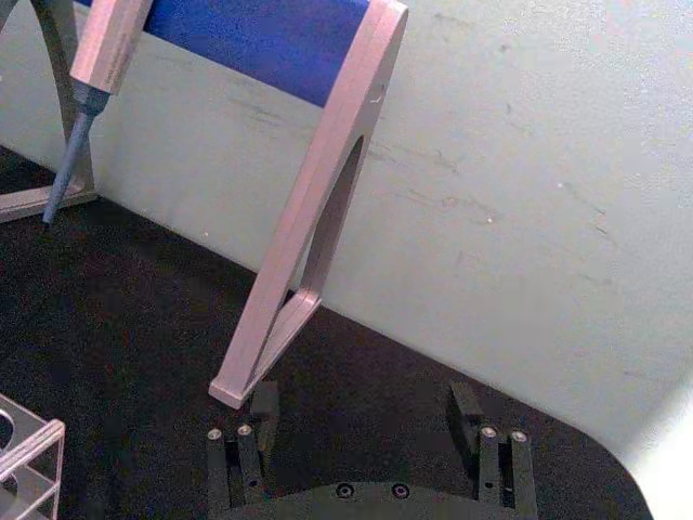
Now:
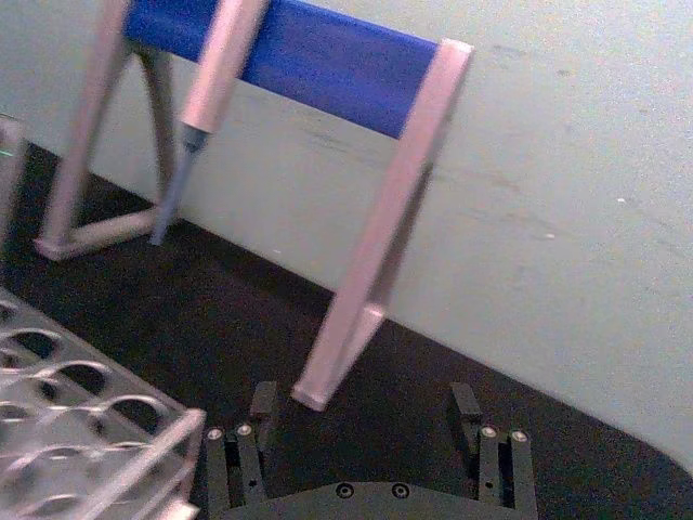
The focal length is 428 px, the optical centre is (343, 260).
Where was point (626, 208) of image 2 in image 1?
[564, 194]
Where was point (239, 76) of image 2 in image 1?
[141, 26]
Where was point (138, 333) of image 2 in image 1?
[26, 324]
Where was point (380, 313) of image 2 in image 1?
[313, 300]
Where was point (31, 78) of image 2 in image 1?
out of view
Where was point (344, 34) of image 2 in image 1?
out of view
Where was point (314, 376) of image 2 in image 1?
[233, 370]
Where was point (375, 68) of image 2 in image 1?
[299, 25]
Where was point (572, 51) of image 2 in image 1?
[514, 24]
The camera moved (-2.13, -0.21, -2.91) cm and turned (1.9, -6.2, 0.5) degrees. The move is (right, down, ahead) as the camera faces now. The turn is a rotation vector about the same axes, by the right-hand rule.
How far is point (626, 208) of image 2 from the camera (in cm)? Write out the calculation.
In image 1: (564, 194)
Lens distortion: small
Corrected for the turn = (564, 194) rotated by (-1.9, 6.2, -0.5) degrees = (625, 202)
Shift in y = 202 − 208 = -6 px, too small to triangulate
Depth by eye ≈ 36.9 cm
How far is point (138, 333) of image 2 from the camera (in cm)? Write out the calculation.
In image 1: (26, 324)
Lens distortion: small
Corrected for the turn = (26, 324) rotated by (-1.9, 6.2, -0.5) degrees = (92, 336)
Shift in x = 92 − 138 = -46 px
Pixels from centre = 92 − 343 = -251 px
Depth = (focal length × move right − pixels from centre × move ahead) / shift = (428 × (-2.13) − (-251) × (-2.91)) / (-46) = (-911.64 − 730.41) / (-46) = -1642.05 / (-46) = 35.7 cm
